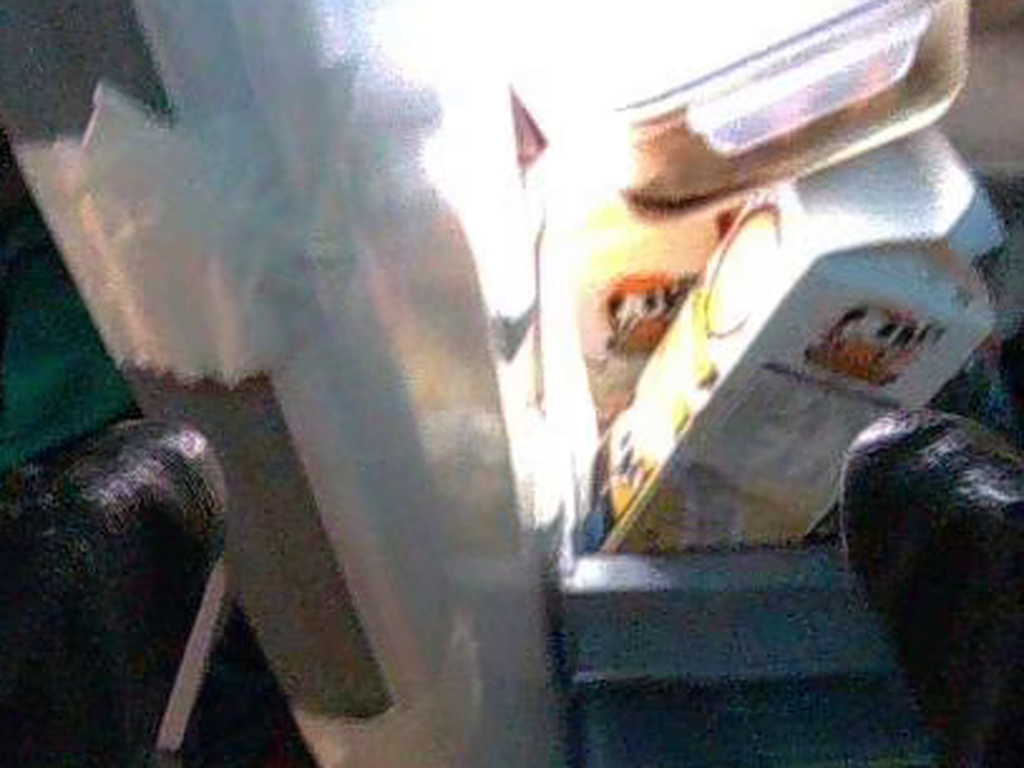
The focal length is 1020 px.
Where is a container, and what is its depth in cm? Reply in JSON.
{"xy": [836, 303], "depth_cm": 31.5}
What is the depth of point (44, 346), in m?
0.458
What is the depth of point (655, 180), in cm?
31.7
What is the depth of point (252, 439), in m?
0.159
